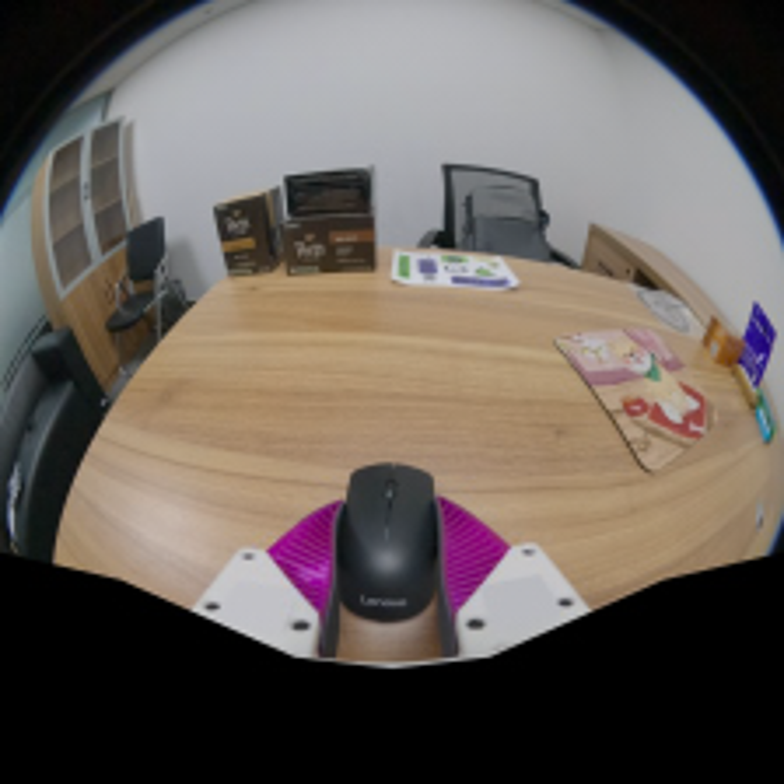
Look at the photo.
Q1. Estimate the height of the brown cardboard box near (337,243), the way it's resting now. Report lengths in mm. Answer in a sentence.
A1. In this pose, the height of the brown cardboard box near (337,243) is 86 millimetres.

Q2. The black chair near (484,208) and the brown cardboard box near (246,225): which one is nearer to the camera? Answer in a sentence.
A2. Comparing the black chair near (484,208) with the brown cardboard box near (246,225), the nearer to the camera is the brown cardboard box.

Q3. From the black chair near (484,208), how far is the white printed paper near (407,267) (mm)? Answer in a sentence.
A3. The Euclidean distance from the black chair near (484,208) to the white printed paper near (407,267) measures 735 millimetres.

